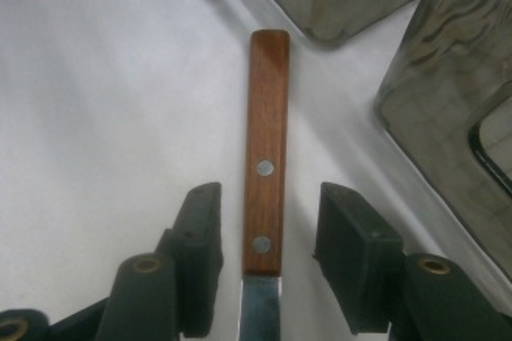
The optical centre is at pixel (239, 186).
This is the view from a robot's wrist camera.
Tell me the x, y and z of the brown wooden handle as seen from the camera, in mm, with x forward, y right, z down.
(134, 12, -58)
